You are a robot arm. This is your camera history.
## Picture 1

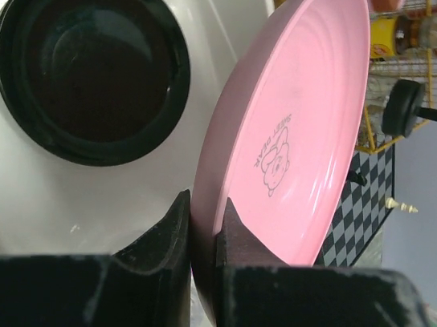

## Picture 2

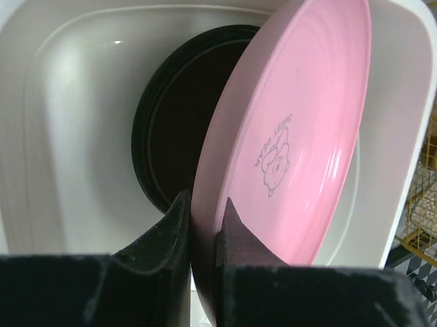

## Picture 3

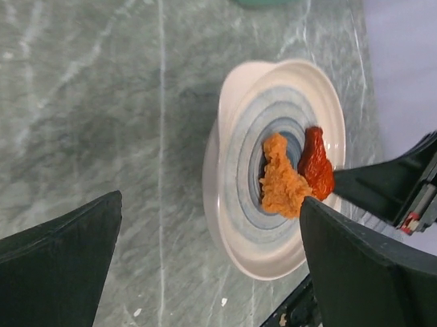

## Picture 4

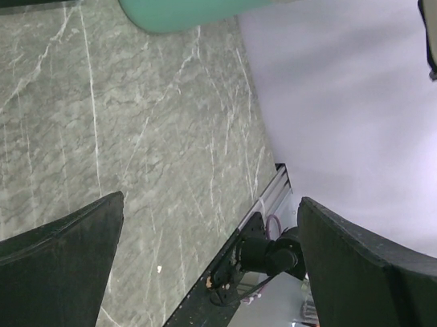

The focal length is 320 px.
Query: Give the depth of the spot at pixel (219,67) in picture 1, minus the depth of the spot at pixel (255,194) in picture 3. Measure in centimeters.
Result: 5.5
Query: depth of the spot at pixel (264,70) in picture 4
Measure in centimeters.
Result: 71.6
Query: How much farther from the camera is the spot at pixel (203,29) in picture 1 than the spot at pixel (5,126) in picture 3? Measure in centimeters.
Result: 8.9
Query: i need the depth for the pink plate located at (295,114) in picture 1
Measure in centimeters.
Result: 19.5
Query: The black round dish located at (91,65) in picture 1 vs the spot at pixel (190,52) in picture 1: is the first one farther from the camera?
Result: Nope
